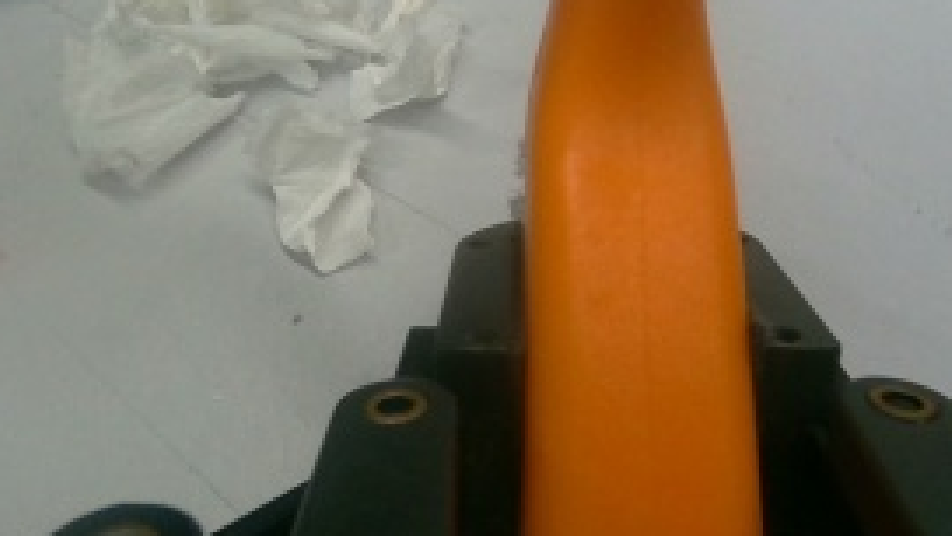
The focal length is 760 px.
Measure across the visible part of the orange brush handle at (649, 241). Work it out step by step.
True span: about 2.3 cm
Opposite edges: (530, 241), (740, 241)
Span in the image = 740 - 530 = 210 px
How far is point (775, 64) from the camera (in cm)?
25.1
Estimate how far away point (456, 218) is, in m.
0.227
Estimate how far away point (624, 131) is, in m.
0.085
